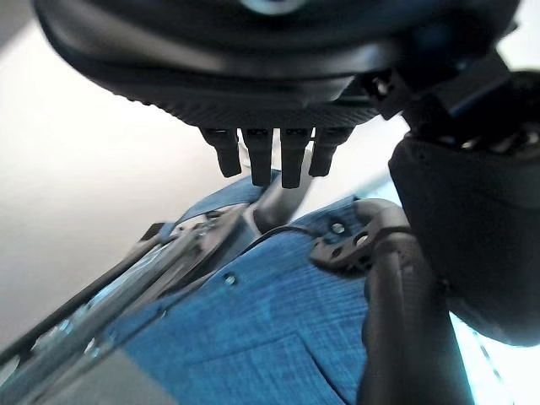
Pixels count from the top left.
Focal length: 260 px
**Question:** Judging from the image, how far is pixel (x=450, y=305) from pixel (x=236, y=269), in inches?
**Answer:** 5.2 inches.

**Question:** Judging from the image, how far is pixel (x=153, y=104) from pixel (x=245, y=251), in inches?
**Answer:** 5.2 inches.

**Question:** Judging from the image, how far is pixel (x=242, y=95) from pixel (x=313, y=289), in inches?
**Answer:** 5.0 inches.

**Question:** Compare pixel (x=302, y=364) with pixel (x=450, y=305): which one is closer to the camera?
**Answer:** Pixel (x=450, y=305).

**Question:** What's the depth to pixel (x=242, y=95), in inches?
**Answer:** 2.3 inches.

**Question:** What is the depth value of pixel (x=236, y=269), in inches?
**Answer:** 6.9 inches.

